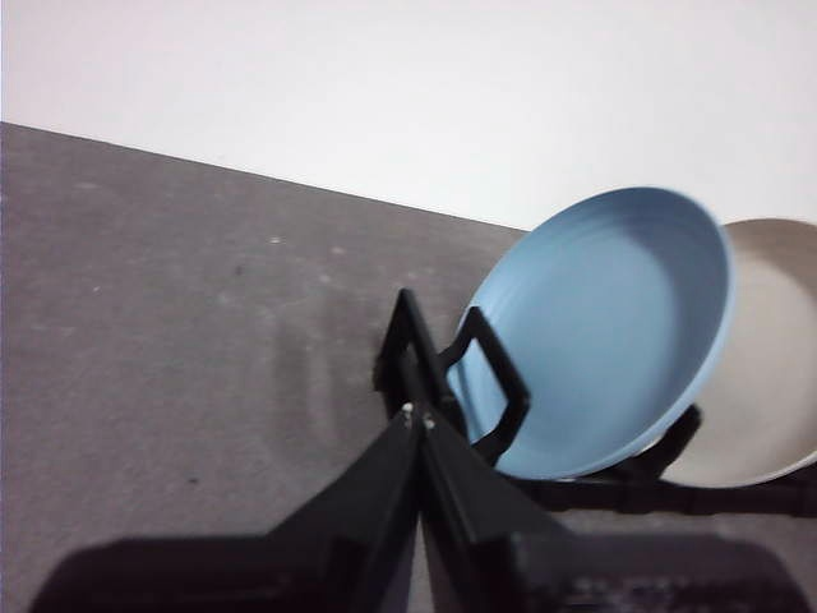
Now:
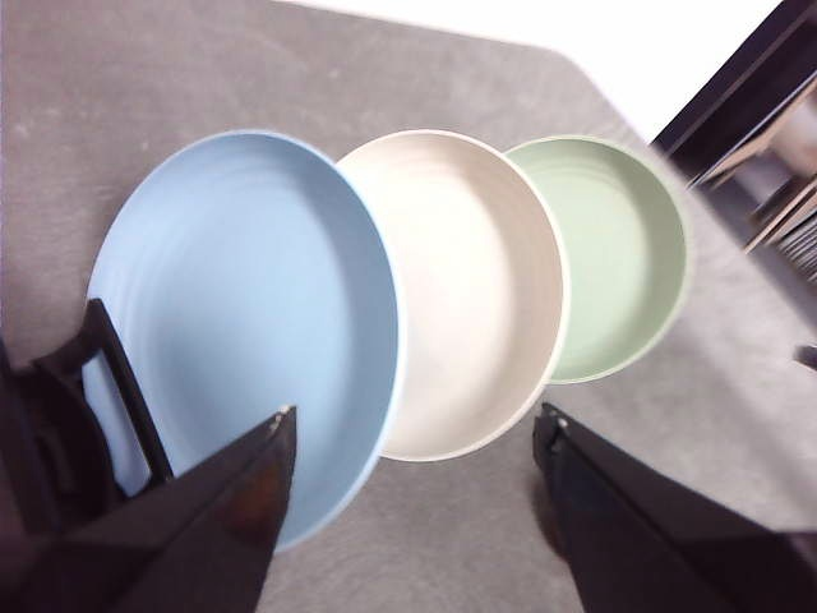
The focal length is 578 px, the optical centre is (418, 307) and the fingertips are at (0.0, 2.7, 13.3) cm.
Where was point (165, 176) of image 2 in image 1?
[526, 245]
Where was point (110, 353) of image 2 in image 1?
[484, 338]
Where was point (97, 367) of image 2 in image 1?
[470, 352]
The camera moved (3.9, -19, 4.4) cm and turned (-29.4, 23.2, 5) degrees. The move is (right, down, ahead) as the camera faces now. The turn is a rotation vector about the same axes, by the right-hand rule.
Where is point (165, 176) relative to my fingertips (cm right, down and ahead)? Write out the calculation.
Same point in image 1: (526, 245)
Lens distortion: small
Without the rotation = (526, 245) rotated by (29.4, -23.2, -5) degrees = (257, -113)
Shift in y = -113 - 176 = -289 px
Pixels from centre = -113 - 307 = -420 px
Depth = (focal length × move down - pixels from centre × move ahead) / shift = (578 × (-19) - (-420) × 4.4) / (-289) = (-10982 - (-1848)) / (-289) = -9134 / (-289) = 31.6 cm
Right of the camera = (x - centre x) × depth / focal length = (165 - 418) × 31.6 / 578 = -13.8 cm
Down from the camera = (y - centre y) × depth / focal length = (176 - 307) × 31.6 / 578 = -7.2 cm
Offset = (right, down, depth) - fingertips = (-13.8, -7.2, 31.6) - (0.0, 2.7, 13.3) = (-13.8, -9.9, 18.3) cm
Would closing now pinch that exact spot? no
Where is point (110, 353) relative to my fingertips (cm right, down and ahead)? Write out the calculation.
Same point in image 1: (484, 338)
Lens distortion: small
Without the rotation = (484, 338) rotated by (29.4, -23.2, -5) degrees = (221, 16)
Shift in y = 16 - 353 = -337 px
Pixels from centre = 16 - 307 = -291 px
Depth = (focal length × move down - pixels from centre × move ahead) / shift = (578 × (-19) - (-291) × 4.4) / (-337) = (-10982 - (-1280.4)) / (-337) = -9701.6 / (-337) = 28.8 cm
Right of the camera = (x - centre x) × depth / focal length = (110 - 418) × 28.8 / 578 = -15.3 cm
Down from the camera = (y - centre y) × depth / focal length = (353 - 307) × 28.8 / 578 = 2.3 cm
Offset = (right, down, depth) - fingertips = (-15.3, 2.3, 28.8) - (0.0, 2.7, 13.3) = (-15.3, -0.4, 15.5) cm
Would closing now pinch that exact spot? no
